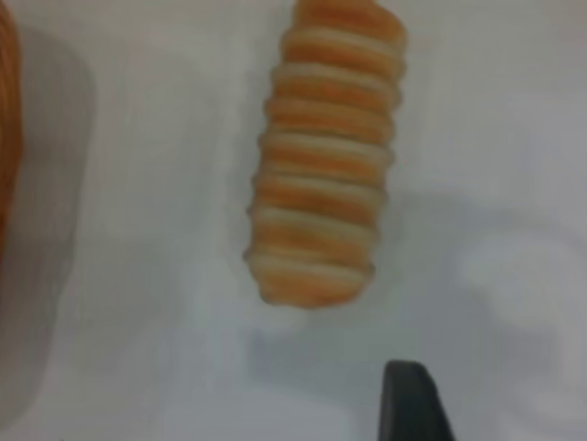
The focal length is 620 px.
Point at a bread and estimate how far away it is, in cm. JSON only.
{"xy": [320, 199], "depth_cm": 27.6}
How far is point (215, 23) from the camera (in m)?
0.32
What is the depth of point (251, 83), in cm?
31.8
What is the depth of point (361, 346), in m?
0.32
